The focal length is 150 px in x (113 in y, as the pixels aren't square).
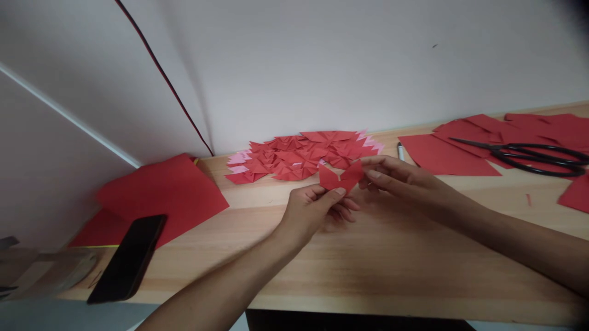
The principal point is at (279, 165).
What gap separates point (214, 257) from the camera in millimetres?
244

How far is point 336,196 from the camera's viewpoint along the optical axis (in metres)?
0.201

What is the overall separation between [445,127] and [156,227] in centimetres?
70.3

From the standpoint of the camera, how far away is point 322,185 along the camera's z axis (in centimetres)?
22.0

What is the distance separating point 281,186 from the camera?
1.044 ft

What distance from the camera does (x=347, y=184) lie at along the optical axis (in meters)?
0.216

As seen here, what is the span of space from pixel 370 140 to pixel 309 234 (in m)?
0.315

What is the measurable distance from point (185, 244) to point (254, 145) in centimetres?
31.5

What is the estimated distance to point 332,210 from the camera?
8.99 inches

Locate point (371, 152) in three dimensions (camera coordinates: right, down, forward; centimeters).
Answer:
(20.0, -3.9, 31.8)

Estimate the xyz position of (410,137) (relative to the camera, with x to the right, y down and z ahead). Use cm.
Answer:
(30.4, -8.5, 33.8)

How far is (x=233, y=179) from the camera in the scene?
35.8 cm

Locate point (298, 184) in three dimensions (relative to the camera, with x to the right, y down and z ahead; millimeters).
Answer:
(40, 55, 313)

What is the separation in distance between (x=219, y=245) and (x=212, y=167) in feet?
0.858

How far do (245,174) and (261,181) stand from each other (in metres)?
0.048

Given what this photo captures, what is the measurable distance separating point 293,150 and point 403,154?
0.233m

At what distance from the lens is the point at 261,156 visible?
37.2 cm

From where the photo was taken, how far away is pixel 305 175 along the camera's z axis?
1.033ft
